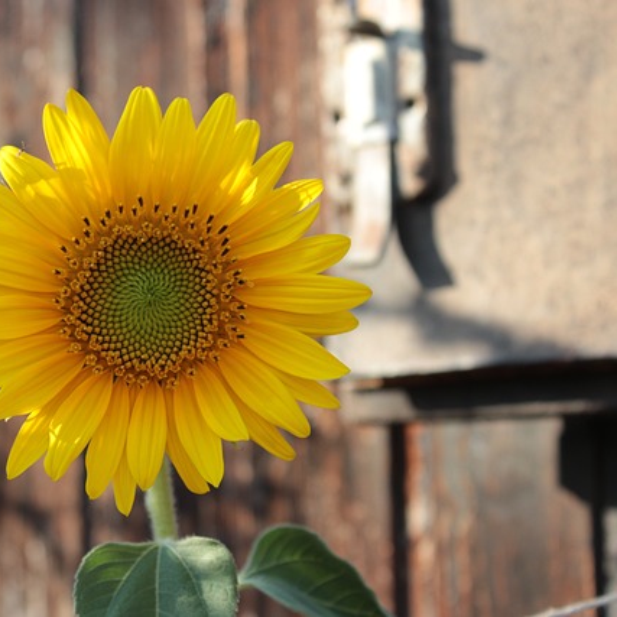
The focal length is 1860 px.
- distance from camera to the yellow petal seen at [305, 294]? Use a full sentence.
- In this image, the depth of the yellow petal seen at [305, 294] is roughly 60.3 centimeters.
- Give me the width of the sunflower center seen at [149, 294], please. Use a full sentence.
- Edge to edge, the sunflower center seen at [149, 294] spans 6.2 centimeters.
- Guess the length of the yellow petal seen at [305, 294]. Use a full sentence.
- Taking its longest dimension, the yellow petal seen at [305, 294] measures about 4.3 centimeters.
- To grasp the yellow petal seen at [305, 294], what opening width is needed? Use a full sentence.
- From the image, the width of the yellow petal seen at [305, 294] is estimated at 1.2 centimeters.
